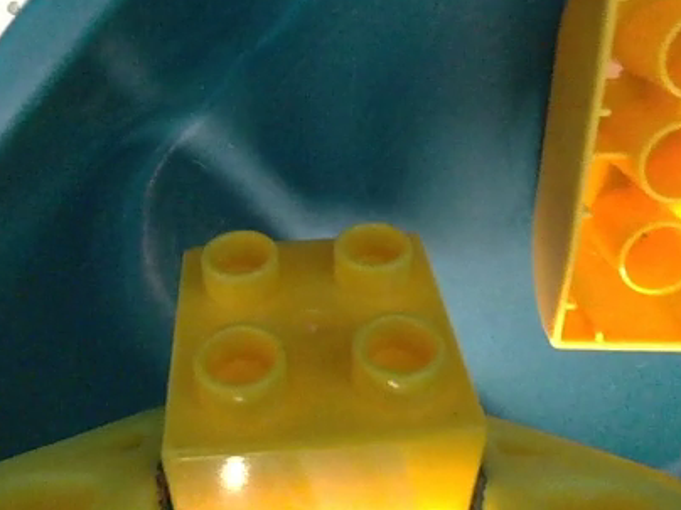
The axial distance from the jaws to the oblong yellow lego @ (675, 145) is 2.6 centimeters.
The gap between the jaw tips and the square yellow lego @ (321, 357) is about 2.3 centimeters.
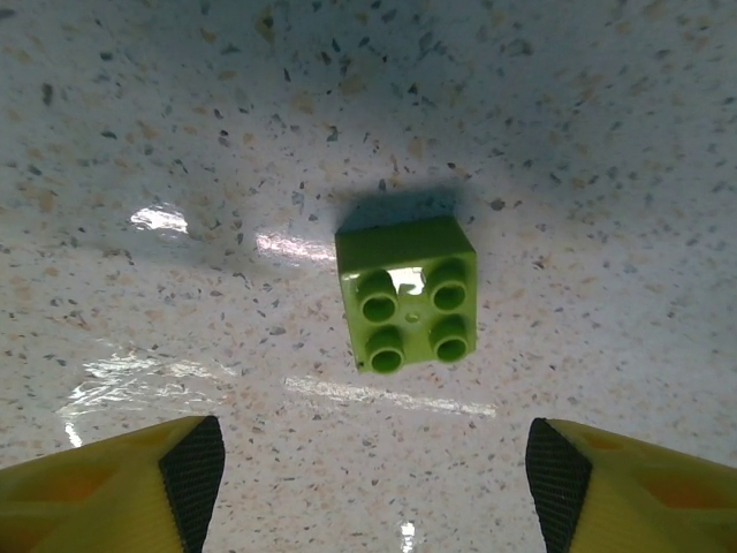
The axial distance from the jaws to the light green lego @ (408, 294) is 2.3 centimeters.
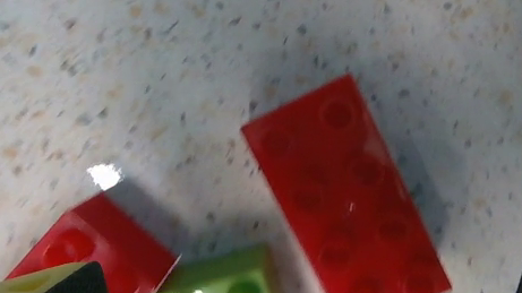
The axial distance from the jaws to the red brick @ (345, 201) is 2.4 centimeters.
